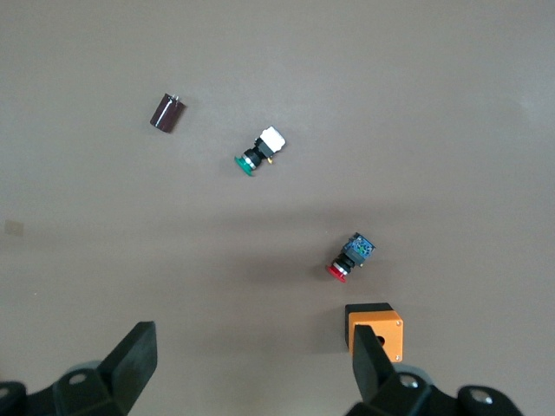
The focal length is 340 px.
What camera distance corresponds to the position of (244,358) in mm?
587

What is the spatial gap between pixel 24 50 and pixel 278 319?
57.9 cm

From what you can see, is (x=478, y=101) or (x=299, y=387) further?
(x=299, y=387)

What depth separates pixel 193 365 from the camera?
58.8 cm

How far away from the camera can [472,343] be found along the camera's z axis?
0.587 meters

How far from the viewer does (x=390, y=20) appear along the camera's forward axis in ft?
1.643

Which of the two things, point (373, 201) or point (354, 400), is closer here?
point (373, 201)

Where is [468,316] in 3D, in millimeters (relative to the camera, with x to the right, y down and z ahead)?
(329, 187, 579)

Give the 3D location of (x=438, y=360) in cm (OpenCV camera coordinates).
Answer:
(28.2, 26.8, 59.2)

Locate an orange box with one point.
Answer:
[375, 329]

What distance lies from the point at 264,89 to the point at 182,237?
271 millimetres

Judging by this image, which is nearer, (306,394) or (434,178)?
(434,178)

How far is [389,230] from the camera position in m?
0.553

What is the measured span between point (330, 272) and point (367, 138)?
0.732ft

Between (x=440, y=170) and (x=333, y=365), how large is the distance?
0.381 m

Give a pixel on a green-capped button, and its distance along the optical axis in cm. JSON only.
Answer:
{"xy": [258, 153], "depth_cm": 50.7}

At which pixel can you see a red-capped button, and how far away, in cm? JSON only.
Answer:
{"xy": [349, 258], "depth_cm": 53.9}

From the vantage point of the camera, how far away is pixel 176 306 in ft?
1.870

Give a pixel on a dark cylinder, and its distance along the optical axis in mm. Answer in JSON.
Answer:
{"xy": [166, 112], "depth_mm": 496}

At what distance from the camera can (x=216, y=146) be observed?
527mm

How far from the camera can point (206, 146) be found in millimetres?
527
